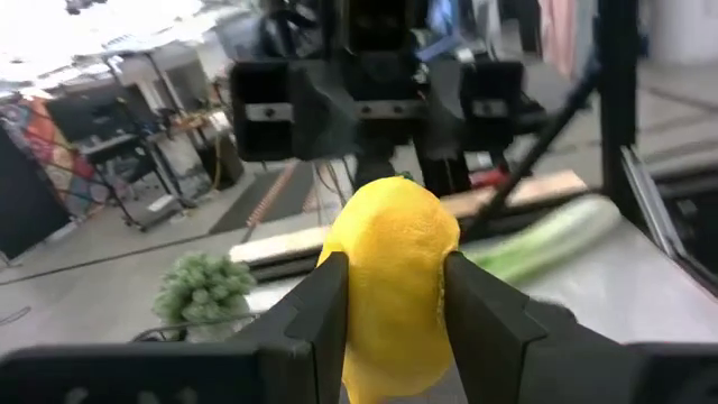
In this image, the depth of the spot at (283,65) is roughly 22.7 cm.
The distance separating the spot at (135,218) and the spot at (283,65) is roughly 441.0 cm.
Out of the spot at (194,157) and the spot at (481,343), the one further from the camera is the spot at (194,157).
Judging by eye, the spot at (598,273) is 45.8 cm from the camera.
The distance from the camera to the spot at (491,168) comes out to 179.0 cm.
The estimated depth of the spot at (467,65) from the camera is 22.3 cm.
Going straight from the spot at (491,168) to the spot at (481,343) covers 183.3 cm.
